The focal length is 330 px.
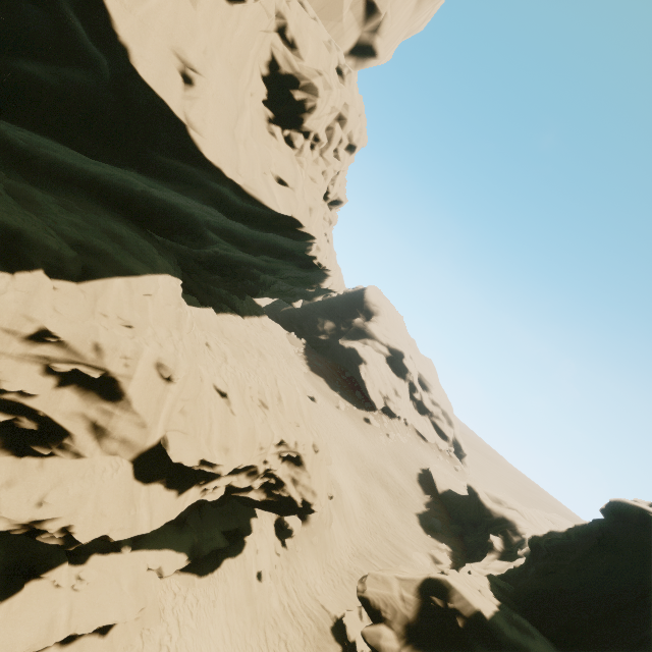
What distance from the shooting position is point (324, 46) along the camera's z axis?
15.2 m

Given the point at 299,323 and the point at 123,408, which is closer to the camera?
the point at 123,408

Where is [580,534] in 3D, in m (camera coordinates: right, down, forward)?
(12.93, 10.59, 16.58)

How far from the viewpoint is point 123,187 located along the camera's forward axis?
1596 centimetres

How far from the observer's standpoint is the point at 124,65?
21.7ft

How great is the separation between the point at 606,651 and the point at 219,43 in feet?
81.2

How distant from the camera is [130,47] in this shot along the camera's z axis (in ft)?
20.9

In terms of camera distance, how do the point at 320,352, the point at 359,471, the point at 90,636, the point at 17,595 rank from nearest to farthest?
1. the point at 17,595
2. the point at 90,636
3. the point at 359,471
4. the point at 320,352

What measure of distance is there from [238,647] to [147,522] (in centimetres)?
907

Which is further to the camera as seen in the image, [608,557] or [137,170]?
[608,557]

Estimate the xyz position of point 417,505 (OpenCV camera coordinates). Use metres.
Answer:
(10.51, 20.74, 37.59)

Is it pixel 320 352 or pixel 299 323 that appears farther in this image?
pixel 299 323

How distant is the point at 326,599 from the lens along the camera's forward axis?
18.7m

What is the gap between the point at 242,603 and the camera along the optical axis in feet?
48.8

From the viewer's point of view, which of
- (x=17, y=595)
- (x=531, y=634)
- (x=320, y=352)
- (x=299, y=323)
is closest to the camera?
(x=17, y=595)

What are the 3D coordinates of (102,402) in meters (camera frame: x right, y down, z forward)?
(-6.29, 2.16, 9.17)

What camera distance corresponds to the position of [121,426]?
9367 mm

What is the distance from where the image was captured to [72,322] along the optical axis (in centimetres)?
870

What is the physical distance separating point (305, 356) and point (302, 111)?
49.2 m

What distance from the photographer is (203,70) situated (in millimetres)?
7871

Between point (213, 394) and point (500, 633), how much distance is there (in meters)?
13.7

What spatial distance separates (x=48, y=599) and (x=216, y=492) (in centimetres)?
502

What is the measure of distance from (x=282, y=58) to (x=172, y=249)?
14882 millimetres
